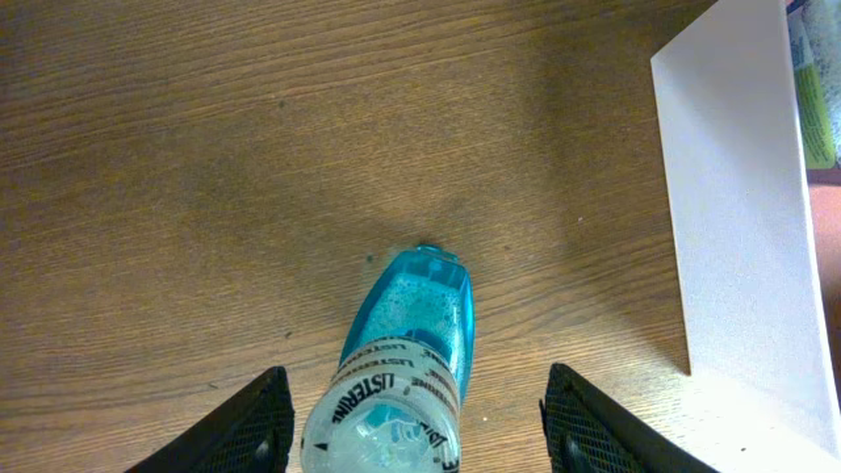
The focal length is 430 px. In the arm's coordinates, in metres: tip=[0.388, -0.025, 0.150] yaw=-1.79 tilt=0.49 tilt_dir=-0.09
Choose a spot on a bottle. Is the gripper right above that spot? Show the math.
Bottle: at (381, 427)
Going straight down, the gripper lands at: (417, 388)
Offset right in the image ≈ -0.005 m
Offset up in the image ≈ -0.002 m
Image right, in the arm's axes = (cos(yaw), sin(yaw)) = (cos(-1.79), sin(-1.79)) = (-0.217, -0.976)
Image up, in the arm's axes = (-sin(yaw), cos(yaw)) = (0.976, -0.217)
Move = offset right × image right + offset up × image up = -0.005 × (-0.217, -0.976) + (-0.002) × (0.976, -0.217) = (-0.001, 0.005) m
New position = tip + move = (0.388, -0.025) + (-0.001, 0.005) = (0.387, -0.020) m
Distance to move = √((-0.001)² + 0.005²) = 0.005 m
Lined up (within 0.02 m)? 0.005 < 0.02, so yes
